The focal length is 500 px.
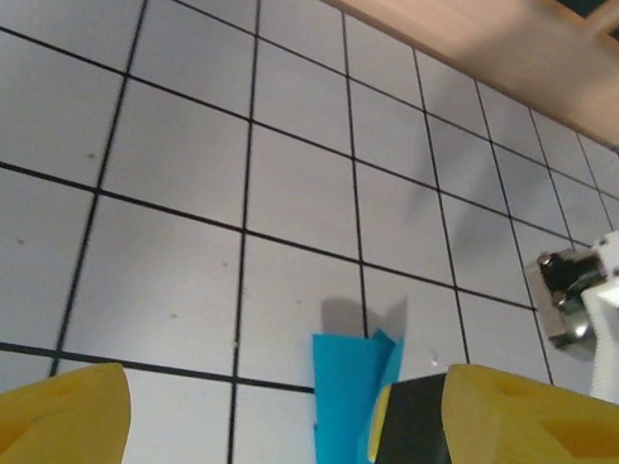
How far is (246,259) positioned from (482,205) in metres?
0.28

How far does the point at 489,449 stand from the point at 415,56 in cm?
55.6

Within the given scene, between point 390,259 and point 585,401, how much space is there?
1.089 feet

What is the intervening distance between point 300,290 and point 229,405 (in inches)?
3.67

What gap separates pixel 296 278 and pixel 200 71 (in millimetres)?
181

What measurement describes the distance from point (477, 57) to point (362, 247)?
37.1 cm

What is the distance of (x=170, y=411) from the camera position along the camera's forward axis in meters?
0.27

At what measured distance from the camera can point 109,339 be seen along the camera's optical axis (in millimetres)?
267

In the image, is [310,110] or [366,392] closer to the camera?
[366,392]

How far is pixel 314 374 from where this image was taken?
1.068ft

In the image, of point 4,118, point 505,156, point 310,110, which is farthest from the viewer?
point 505,156

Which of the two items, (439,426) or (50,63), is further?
(50,63)

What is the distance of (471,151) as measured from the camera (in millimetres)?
549

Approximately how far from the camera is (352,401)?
1.081 feet

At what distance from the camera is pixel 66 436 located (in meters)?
0.07

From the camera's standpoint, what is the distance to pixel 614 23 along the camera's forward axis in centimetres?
60.1

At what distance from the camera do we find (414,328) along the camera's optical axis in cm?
39.2

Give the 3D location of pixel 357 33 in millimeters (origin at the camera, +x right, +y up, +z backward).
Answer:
(52, 213, -531)

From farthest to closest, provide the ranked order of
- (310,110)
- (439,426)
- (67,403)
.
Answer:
(310,110)
(439,426)
(67,403)

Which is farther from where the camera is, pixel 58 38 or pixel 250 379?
pixel 58 38

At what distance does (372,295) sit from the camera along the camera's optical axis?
0.38 meters

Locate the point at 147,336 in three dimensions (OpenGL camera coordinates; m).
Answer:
(-0.091, -0.059, -0.279)

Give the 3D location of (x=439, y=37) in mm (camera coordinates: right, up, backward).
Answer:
(157, 236, -603)
